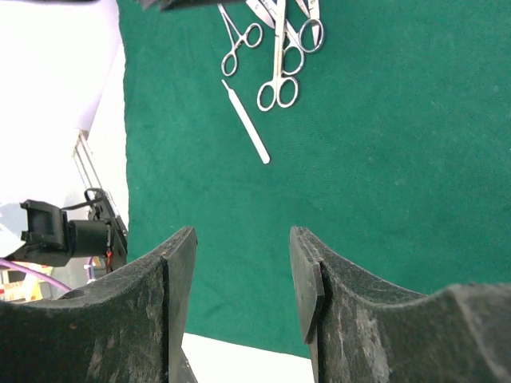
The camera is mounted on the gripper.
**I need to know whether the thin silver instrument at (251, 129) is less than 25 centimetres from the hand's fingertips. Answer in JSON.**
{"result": true}

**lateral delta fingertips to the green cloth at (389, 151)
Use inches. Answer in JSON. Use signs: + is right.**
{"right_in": 4.1}

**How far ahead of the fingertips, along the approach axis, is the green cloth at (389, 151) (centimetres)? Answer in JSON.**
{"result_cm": 8.6}

